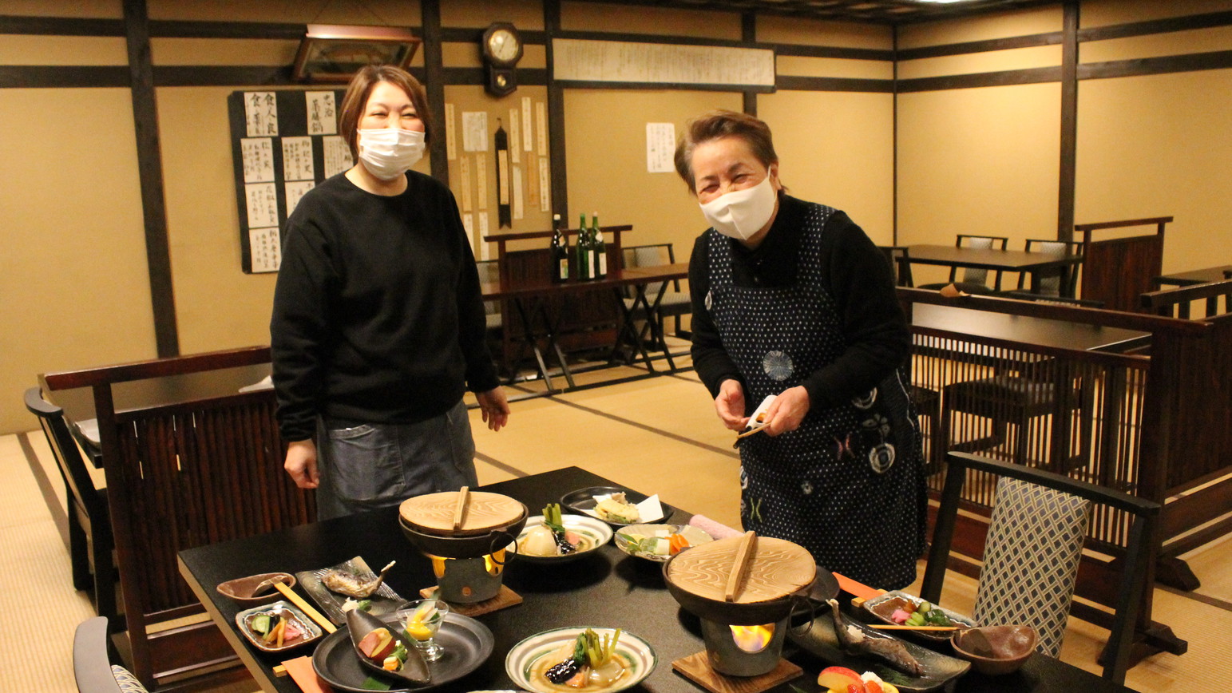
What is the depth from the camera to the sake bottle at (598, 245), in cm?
584.8
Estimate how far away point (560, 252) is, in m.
5.695
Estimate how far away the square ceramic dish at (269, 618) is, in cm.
136.0
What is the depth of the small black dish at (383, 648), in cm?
122.3
